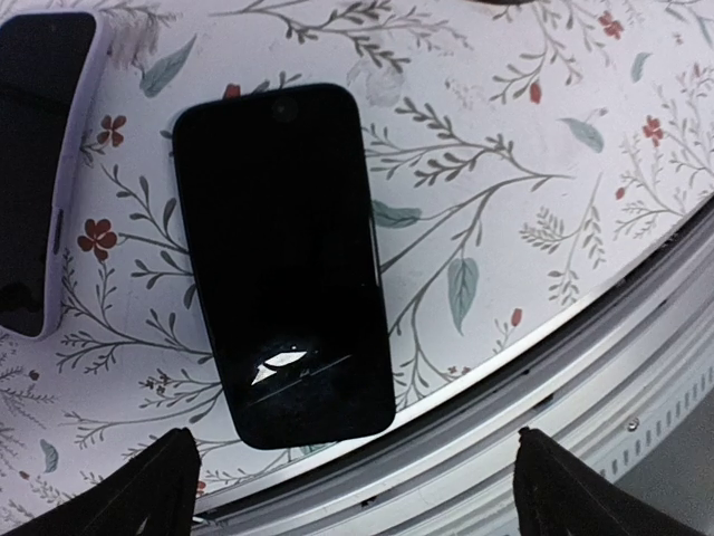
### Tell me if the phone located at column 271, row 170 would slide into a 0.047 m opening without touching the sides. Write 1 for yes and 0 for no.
0

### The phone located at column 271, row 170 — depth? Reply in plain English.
The phone located at column 271, row 170 sits 0.135 m from the camera.

